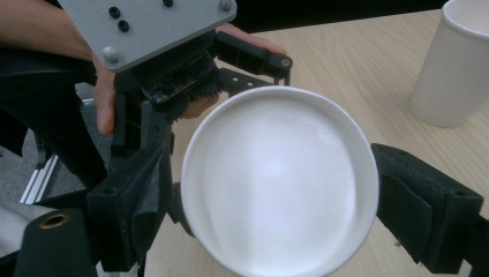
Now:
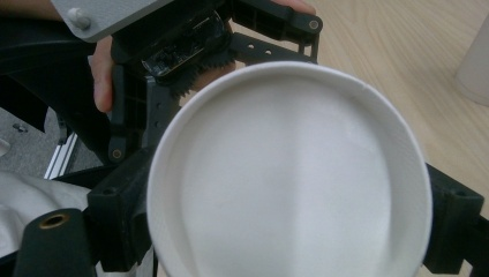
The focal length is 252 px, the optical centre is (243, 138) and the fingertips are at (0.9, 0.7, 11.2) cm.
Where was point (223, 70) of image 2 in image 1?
[210, 99]
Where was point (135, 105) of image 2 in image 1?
[132, 129]
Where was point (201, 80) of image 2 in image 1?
[191, 107]
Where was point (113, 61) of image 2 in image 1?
[115, 90]
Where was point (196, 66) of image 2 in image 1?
[188, 95]
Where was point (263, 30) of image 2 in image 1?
[244, 66]
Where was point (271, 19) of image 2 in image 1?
[251, 57]
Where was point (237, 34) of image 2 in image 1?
[224, 69]
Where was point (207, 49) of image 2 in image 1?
[199, 80]
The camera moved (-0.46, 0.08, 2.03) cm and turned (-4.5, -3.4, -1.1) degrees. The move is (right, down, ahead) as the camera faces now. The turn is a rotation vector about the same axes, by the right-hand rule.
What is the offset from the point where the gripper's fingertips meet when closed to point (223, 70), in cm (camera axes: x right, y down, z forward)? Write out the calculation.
In image 1: (210, 99)
Lens distortion: small
Corrected for the turn = (210, 99) rotated by (4.5, 3.4, 1.1) degrees = (226, 78)
Shift in y = 78 - 70 = 8 px, too small to triangulate
Depth by eye ≈ 14.5 cm
Right of the camera = (x - centre x) · depth / focal length = (223 - 243) · 14.5 / 252 = -1.2 cm
Down from the camera = (y - centre y) · depth / focal length = (70 - 138) · 14.5 / 252 = -3.9 cm
From the fingertips = (right, down, depth) - fingertips = (-1.2, -3.9, 14.5) - (0.9, 0.7, 11.2) = (-2.1, -4.6, 3.3) cm
Between the fingers? no
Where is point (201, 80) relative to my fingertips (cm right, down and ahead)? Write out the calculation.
In image 1: (191, 107)
Lens distortion: small
Corrected for the turn = (191, 107) rotated by (4.5, 3.4, 1.1) degrees = (207, 86)
Shift in x = 207 - 201 = 6 px, too small to triangulate
Depth by eye ≈ 14.6 cm
Right of the camera = (x - centre x) · depth / focal length = (201 - 243) · 14.6 / 252 = -2.4 cm
Down from the camera = (y - centre y) · depth / focal length = (80 - 138) · 14.6 / 252 = -3.4 cm
From the fingertips = (right, down, depth) - fingertips = (-2.4, -3.4, 14.6) - (0.9, 0.7, 11.2) = (-3.3, -4.1, 3.4) cm
Between the fingers? no
